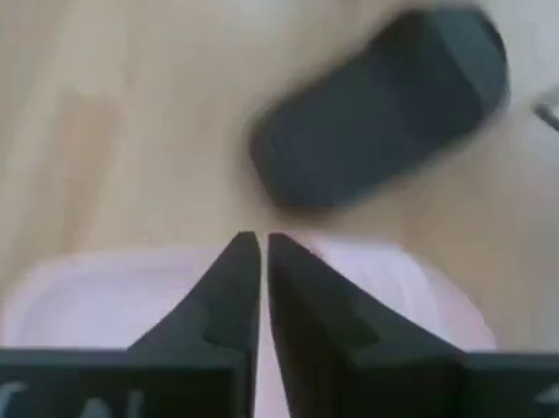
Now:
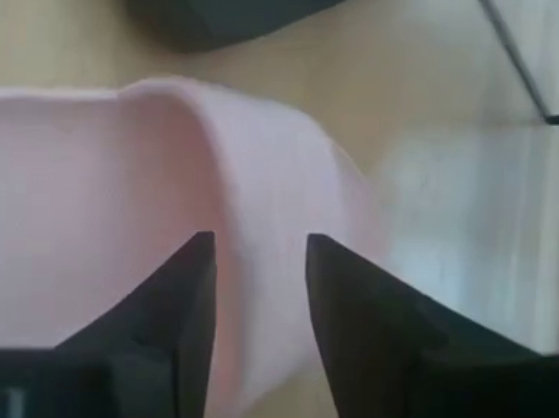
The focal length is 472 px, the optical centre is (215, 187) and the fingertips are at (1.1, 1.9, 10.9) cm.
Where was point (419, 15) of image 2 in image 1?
[515, 160]
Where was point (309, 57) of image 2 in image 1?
[413, 205]
